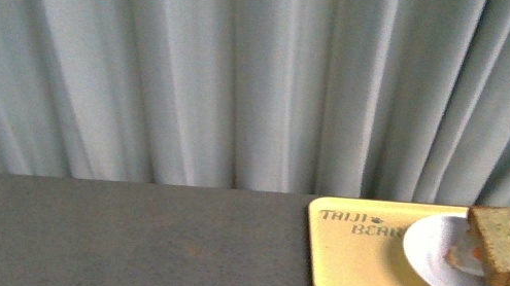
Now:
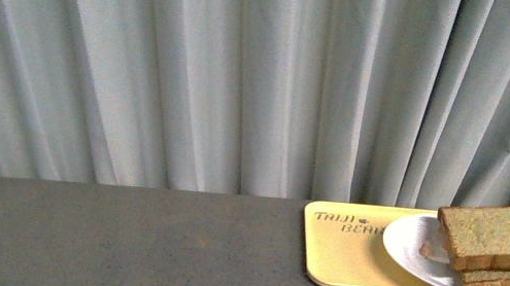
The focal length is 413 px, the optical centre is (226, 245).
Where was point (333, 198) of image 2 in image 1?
[341, 191]
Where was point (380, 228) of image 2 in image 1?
[397, 230]
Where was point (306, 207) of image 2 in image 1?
[311, 204]
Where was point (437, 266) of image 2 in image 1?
[467, 279]
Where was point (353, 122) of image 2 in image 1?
[366, 106]
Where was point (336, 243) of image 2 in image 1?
[346, 249]
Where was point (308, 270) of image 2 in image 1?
[315, 284]
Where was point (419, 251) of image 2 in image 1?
[445, 259]
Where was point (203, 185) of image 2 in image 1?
[192, 178]
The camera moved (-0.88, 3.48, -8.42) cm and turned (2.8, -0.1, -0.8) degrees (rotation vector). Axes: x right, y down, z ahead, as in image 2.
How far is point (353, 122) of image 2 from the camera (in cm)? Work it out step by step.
Match in image 1: (366, 106)
Lens distortion: small
With the camera's turn undone = (366, 106) rotated by (-2.8, 0.1, 0.8) degrees = (366, 130)
Disparity in x = 366 − 353 = 13 px
Pixels from centre = 366 − 226 = 140 px
Depth = (focal length × move right − pixels from centre × move ahead) ÷ disparity = (413 × (-0.88) − 140 × (-8.42)) ÷ 13 = (-363.44 − (-1178.8)) ÷ 13 = 815.36 ÷ 13 = 62.7 cm
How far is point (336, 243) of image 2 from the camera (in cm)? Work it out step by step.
Match in image 1: (346, 249)
Lens distortion: small
With the camera's turn undone = (346, 249) rotated by (-2.8, 0.1, 0.8) degrees = (347, 271)
Disparity in y = 271 − 243 = 28 px
Pixels from centre = 271 − 245 = 26 px
Depth = (focal length × move down − pixels from centre × move ahead) ÷ disparity = (413 × 3.48 − 26 × (-8.42)) ÷ 28 = (1437.24 − (-218.92)) ÷ 28 = 1656.16 ÷ 28 = 59.1 cm
